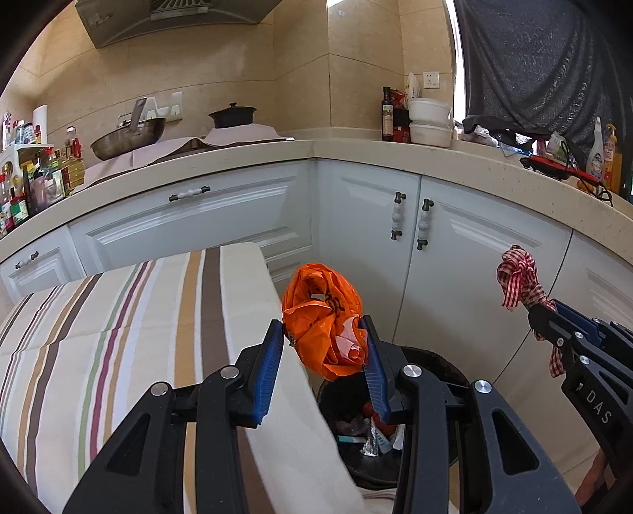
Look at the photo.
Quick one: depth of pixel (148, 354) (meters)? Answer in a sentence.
The distance from the camera to pixel (148, 354) is 0.207 meters.
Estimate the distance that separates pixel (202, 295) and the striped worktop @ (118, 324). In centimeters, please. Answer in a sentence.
The distance from pixel (202, 295) to the striped worktop @ (118, 324) is 14.0 centimeters.
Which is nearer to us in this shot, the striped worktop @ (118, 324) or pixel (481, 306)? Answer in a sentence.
Of the striped worktop @ (118, 324) and pixel (481, 306), nearest the camera position is the striped worktop @ (118, 324).
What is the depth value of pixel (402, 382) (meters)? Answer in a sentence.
In camera coordinates, pixel (402, 382) has a depth of 0.072 meters.
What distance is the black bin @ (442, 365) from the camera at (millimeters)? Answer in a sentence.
From where the picture was taken, the black bin @ (442, 365) is about 385 millimeters away.
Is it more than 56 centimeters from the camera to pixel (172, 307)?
No.
